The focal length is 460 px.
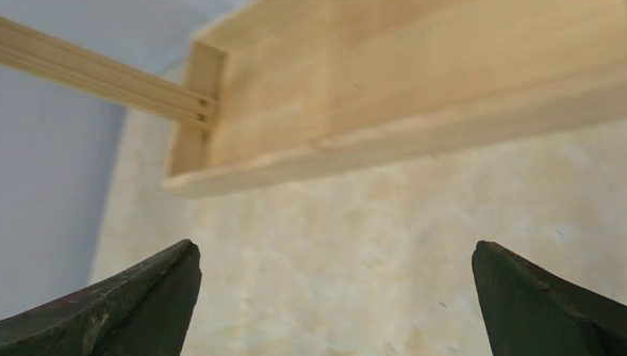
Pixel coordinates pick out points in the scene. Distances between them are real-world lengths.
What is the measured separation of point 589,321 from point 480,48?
352 millimetres

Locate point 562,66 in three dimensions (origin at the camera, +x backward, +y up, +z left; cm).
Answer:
(-33.1, 8.4, -18.7)

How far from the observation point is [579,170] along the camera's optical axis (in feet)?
1.006

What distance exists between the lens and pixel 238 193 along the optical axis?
58.9 cm

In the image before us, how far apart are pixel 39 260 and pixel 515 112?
2.743 ft

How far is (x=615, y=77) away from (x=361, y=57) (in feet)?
0.912

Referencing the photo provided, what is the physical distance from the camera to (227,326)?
0.534 meters

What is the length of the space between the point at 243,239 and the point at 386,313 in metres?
0.228

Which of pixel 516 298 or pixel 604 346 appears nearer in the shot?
pixel 604 346

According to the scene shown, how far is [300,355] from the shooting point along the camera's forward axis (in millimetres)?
444

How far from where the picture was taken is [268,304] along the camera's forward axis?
49.4 centimetres

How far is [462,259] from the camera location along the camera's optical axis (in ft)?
1.155

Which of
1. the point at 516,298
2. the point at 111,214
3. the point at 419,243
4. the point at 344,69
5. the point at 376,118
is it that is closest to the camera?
the point at 516,298

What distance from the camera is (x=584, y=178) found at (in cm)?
30.3

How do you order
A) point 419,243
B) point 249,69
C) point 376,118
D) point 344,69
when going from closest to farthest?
point 419,243 → point 376,118 → point 344,69 → point 249,69

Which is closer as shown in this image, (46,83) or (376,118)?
(376,118)

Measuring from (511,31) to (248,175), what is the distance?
0.980 feet

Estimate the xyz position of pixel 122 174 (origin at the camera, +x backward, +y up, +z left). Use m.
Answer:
(-0.865, 0.006, 0.344)

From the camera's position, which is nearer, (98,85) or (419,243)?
(419,243)

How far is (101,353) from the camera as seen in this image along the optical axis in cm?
9.1

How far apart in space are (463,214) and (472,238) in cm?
2.1

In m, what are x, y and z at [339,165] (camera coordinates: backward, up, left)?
(-0.447, 0.012, -0.025)

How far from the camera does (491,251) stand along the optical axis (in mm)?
131
